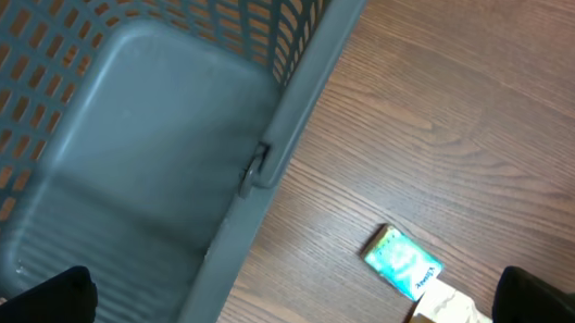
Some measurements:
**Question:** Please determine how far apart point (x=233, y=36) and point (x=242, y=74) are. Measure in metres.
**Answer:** 0.053m.

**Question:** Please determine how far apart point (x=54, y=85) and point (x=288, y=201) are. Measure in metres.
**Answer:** 0.293m.

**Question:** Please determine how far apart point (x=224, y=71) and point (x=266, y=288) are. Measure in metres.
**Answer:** 0.268m.

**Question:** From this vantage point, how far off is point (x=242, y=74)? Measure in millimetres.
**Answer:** 430mm.

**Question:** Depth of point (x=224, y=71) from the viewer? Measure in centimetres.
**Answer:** 43.0cm.

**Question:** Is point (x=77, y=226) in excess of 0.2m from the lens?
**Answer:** Yes.

